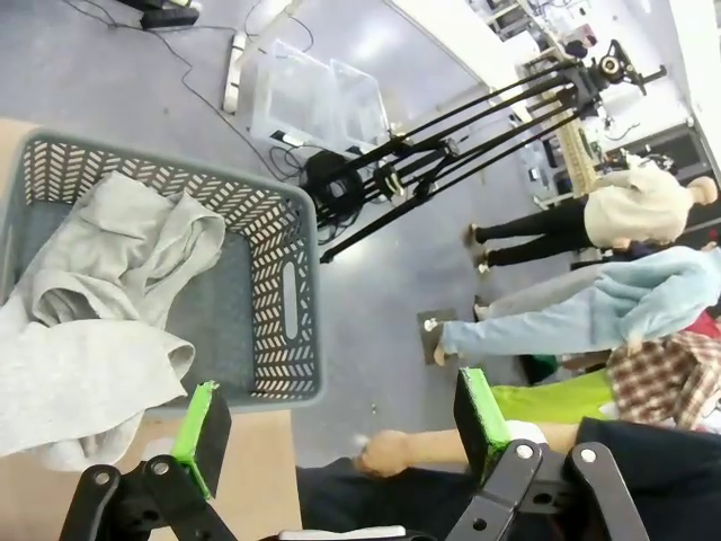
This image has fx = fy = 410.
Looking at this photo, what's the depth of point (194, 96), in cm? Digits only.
150.8

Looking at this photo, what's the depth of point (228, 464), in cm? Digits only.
41.8

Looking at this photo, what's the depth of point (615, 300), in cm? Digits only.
140.2

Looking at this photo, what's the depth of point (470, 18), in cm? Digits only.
155.1

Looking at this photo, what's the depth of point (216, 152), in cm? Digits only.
153.7

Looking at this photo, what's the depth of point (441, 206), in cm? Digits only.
263.8

